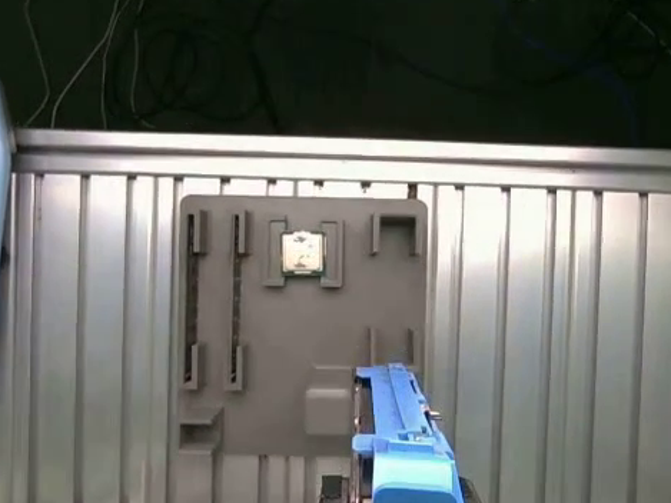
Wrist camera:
Judge whether the slotted grey fixture plate at <305, 306> lies more than 700 mm away from the camera.
1: Yes
2: No
Answer:
2
How far is point <429, 257> from where the picture was taken?
1: 1002 mm
2: 481 mm
Answer:
2
What's the camera's distance to point <630, 290>?
1: 472 mm
2: 301 mm
Answer:
1
How far does the tabletop at <621, 365> sit from the slotted grey fixture plate at <305, 306>?
1: 184 mm
2: 276 mm
Answer:
2
Distance of the tabletop at <621, 365> from camera < 990 mm?
1: Yes
2: No
Answer:
1
